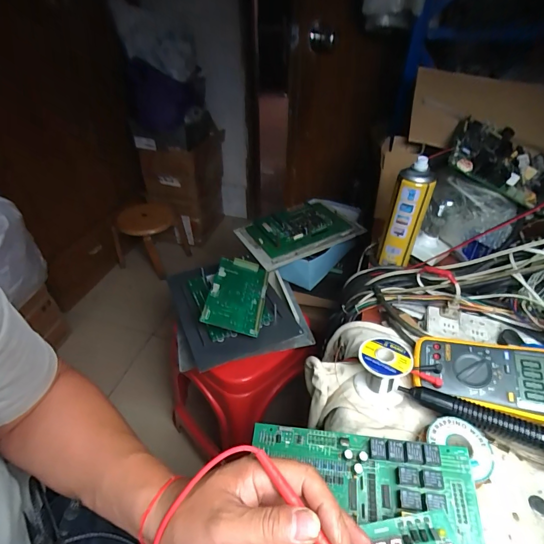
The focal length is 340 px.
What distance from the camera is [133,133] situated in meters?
1.398

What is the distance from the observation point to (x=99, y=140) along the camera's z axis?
1.445 metres

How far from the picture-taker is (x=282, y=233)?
2.893 ft

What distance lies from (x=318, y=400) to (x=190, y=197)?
1284mm

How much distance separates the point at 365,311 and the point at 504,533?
334 mm

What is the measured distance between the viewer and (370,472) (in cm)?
35.3

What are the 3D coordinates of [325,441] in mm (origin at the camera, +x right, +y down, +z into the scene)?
(59, 188, 373)

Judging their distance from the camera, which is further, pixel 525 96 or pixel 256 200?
pixel 256 200

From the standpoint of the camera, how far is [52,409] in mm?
320

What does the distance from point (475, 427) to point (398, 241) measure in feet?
1.144

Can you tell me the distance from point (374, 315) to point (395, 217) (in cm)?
18.3

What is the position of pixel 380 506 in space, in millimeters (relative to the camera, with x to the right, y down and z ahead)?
(107, 232, 333)

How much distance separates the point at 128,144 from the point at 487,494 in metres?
1.609

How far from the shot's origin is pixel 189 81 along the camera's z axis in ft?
3.982

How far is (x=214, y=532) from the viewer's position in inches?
8.70

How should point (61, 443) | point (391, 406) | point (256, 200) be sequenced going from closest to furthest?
1. point (61, 443)
2. point (391, 406)
3. point (256, 200)

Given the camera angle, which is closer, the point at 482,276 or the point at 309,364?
the point at 309,364

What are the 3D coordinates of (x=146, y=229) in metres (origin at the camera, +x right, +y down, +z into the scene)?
(-0.539, -0.184, 1.452)

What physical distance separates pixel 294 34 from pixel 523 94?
540 millimetres

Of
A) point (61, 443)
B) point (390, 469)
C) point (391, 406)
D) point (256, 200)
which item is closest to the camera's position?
point (61, 443)

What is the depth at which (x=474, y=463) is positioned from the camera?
358mm

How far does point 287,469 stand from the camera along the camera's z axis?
0.818 feet

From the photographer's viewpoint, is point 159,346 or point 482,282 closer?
point 482,282
